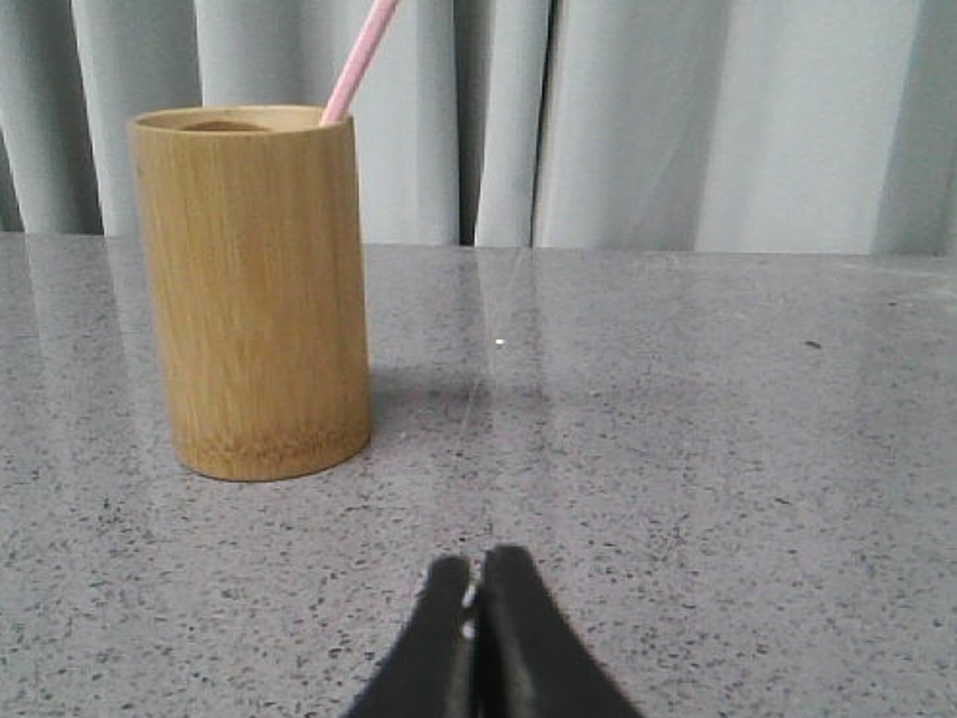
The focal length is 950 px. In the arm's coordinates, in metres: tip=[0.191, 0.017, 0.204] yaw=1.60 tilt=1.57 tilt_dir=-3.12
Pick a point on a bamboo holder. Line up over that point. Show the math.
Bamboo holder: at (251, 288)
Going straight down, the gripper lands: below the picture
Offset right in the picture: about -0.081 m
Offset up in the picture: about 0.214 m
Picture right, in the arm's axes = (cos(yaw), sin(yaw)) = (cos(1.60), sin(1.60)) = (-0.029, 1.000)
Picture up, in the arm's axes = (-sin(yaw), cos(yaw)) = (-1.000, -0.029)
Move = offset right * picture right + offset up * picture up = -0.081 * (-0.029, 1.000) + 0.214 * (-1.000, -0.029) = (-0.212, -0.087) m
Goal = tip + move = (0.191, 0.017) + (-0.212, -0.087) = (-0.021, -0.070) m
Length of the move = sqrt((-0.212)^2 + (-0.087)^2) = 0.229 m
Lined up before moving (within 0.02 m)? 0.229 >= 0.02, so no
